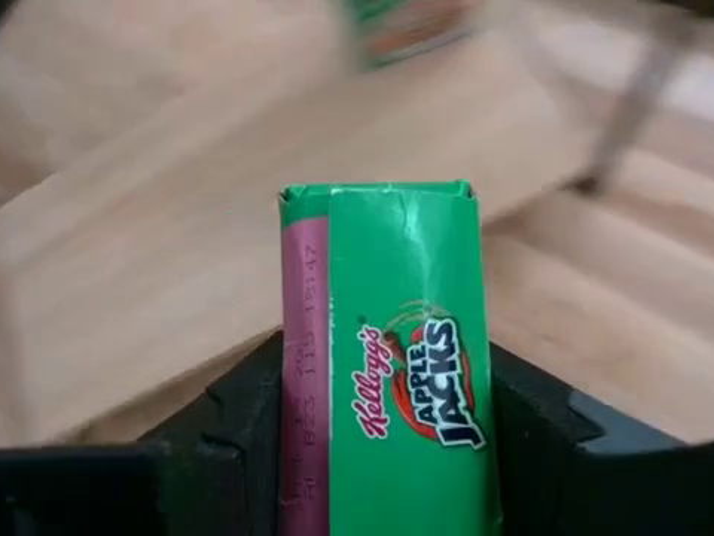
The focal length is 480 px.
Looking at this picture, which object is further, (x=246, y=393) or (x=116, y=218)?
(x=116, y=218)

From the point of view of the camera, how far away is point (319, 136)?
31.4 cm

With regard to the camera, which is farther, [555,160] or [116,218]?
[116,218]

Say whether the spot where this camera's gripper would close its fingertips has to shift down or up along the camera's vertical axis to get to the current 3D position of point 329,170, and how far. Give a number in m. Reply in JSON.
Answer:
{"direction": "up", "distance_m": 0.080}

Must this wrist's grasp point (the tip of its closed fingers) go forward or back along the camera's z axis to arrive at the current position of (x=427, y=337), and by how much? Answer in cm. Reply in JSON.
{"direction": "back", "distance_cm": 3.9}

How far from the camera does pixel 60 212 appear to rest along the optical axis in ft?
1.167

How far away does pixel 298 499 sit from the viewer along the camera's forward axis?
0.222 ft

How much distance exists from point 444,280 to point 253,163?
271 millimetres

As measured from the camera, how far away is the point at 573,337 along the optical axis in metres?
0.286

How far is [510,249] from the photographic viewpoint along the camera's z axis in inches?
12.12

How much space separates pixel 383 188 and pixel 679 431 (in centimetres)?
26.5

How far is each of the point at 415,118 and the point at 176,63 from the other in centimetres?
24.7

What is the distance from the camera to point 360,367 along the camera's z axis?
6.9 cm

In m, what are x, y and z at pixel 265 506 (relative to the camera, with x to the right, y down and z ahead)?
(-0.013, 0.034, 0.069)

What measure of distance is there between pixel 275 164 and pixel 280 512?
0.883ft

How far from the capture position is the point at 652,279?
28.3cm

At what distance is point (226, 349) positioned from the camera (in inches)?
11.51

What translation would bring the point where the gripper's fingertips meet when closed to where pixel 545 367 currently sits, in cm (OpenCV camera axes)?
(10.3, 3.8, 17.6)

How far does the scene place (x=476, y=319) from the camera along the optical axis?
75mm

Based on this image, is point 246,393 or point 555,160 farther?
point 555,160

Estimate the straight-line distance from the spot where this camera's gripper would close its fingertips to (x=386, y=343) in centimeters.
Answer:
4.1

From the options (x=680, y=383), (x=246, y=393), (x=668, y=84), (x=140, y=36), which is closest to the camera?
(x=246, y=393)

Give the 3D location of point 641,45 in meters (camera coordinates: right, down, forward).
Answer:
(0.183, -0.143, 0.320)

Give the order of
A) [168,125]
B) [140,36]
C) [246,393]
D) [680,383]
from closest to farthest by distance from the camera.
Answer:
[246,393] < [680,383] < [168,125] < [140,36]

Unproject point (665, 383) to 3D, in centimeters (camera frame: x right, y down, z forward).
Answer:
(16.7, 6.2, 26.8)

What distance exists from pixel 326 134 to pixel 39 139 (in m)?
0.313

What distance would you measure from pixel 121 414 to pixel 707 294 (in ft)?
1.264
